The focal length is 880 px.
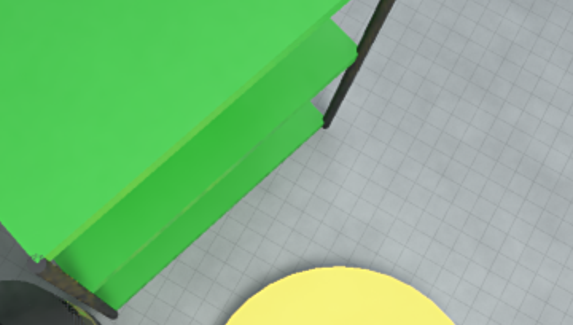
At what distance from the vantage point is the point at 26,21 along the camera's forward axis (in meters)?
0.45

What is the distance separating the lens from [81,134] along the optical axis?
0.44 meters

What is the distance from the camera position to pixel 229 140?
2.094 feet

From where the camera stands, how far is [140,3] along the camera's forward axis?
0.46 meters

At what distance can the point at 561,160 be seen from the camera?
34.48 inches

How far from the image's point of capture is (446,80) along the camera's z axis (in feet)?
2.90

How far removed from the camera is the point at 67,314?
570 millimetres
